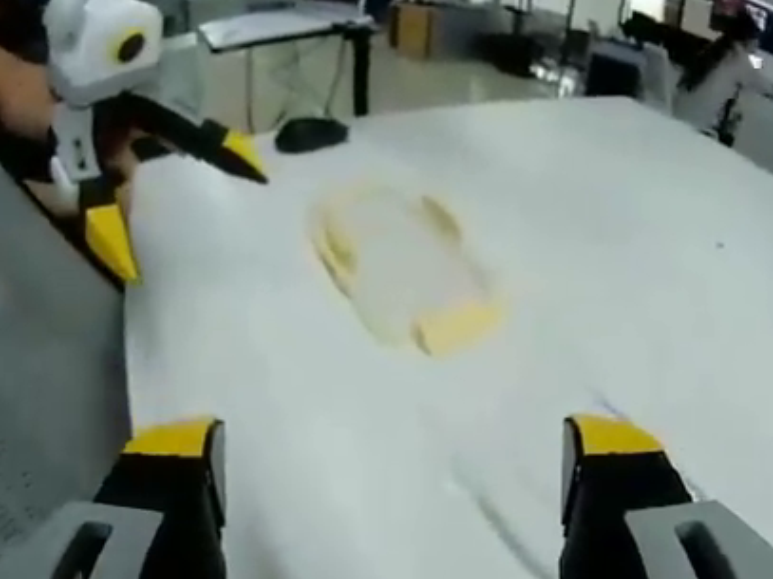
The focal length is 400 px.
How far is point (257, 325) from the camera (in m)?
0.27
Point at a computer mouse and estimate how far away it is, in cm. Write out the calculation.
Position in the image: (310, 133)
Endpoints: (276, 135), (346, 135)
Span in the image = 346 - 276 = 70 px
True span ≈ 9.4 cm
Depth = focal length * true span / span in the image = 400 * 9.4 / 70 = 53.7 cm
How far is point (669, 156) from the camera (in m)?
0.61
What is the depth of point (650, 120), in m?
0.81
